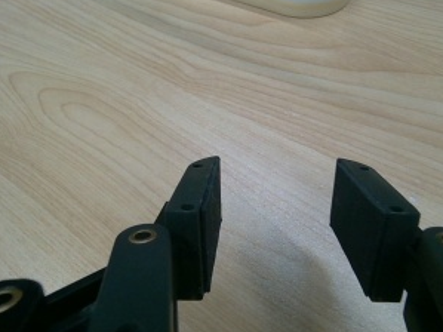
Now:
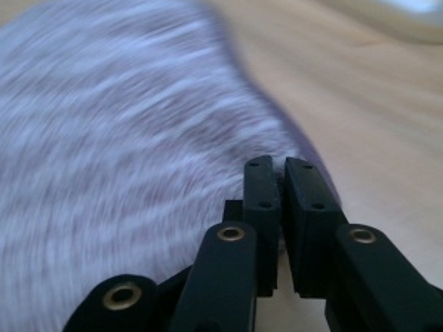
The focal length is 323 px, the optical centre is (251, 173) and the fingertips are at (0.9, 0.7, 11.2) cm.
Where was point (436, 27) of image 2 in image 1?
[306, 3]
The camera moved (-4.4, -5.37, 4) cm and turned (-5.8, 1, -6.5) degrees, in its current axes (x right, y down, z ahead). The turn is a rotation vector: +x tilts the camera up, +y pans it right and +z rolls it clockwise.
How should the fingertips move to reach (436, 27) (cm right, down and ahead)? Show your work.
In image 1: (306, 3)
Lens distortion: small
With the camera's turn undone = (306, 3) rotated by (5.8, -1, 6.5) degrees = (325, -33)
Parallax in x = 325 − 436 = -111 px
Pixels from centre = 325 − 251 = 74 px
Depth = (focal length × move right − pixels from centre × move ahead) / parallax = (323 × (-4.4) − 74 × 4) / (-111) = (-1421.2 − 296) / (-111) = -1717.2 / (-111) = 15.5 cm
Right of the camera ≈ 9.0 cm
Down from the camera ≈ -7.1 cm
From the fingertips = (right, down, depth) − fingertips = (9.0, -7.1, 15.5) − (0.9, 0.7, 11.2) = (8.1, -7.8, 4.3) cm
Would closing now pinch that exact spot? no
